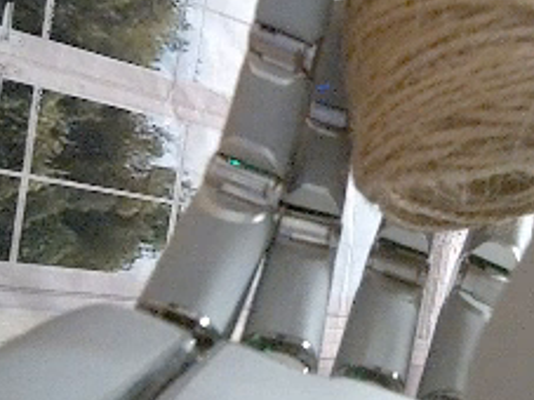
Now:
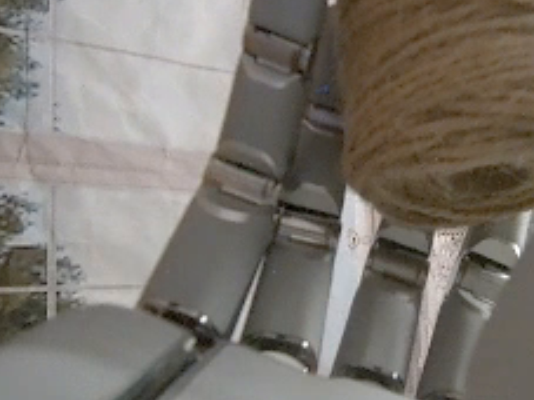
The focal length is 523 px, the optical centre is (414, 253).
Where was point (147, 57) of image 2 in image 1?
hidden
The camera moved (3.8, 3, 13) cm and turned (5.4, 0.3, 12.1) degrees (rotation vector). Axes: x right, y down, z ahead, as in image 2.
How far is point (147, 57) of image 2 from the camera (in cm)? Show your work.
Same point in image 1: hidden, so can't triangulate
Depth ≈ 47.4 cm
